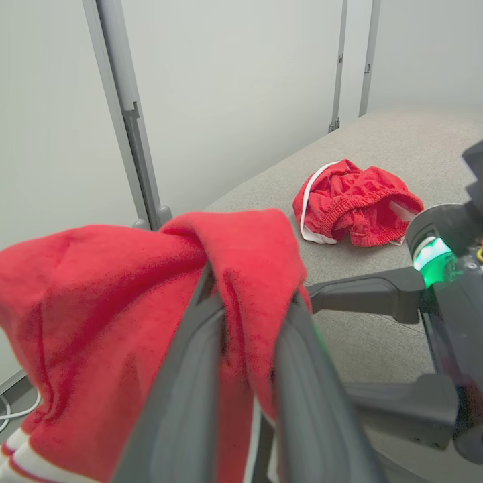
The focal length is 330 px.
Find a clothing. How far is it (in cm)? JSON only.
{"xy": [353, 202], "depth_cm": 41.6}
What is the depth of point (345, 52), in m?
1.341
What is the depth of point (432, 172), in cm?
61.9
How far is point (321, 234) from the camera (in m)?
0.449
